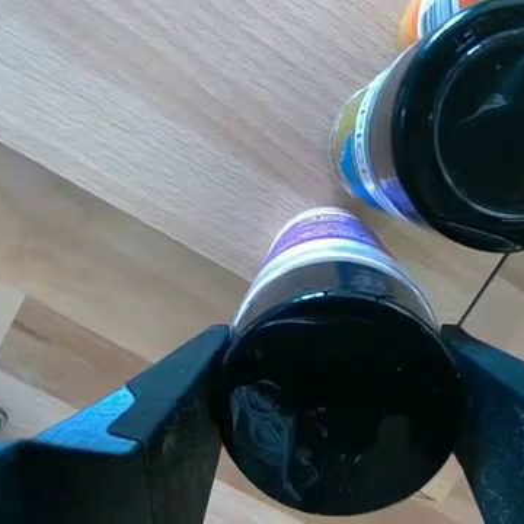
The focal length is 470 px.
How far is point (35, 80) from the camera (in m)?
0.17
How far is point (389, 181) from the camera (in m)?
0.09
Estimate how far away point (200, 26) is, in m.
0.17
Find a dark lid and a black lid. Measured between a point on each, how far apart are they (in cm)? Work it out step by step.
Dark lid: at (341, 405), depth: about 8.1 cm
Black lid: at (515, 121), depth: about 7.9 cm
Gap across the image: about 5.6 cm
Depth gap = 8.1 - 7.9 = 0.2 cm
Straight-line distance = sqrt(gap across the image^2 + depth gap^2) = sqrt(5.6^2 + 0.2^2) = 5.6 cm
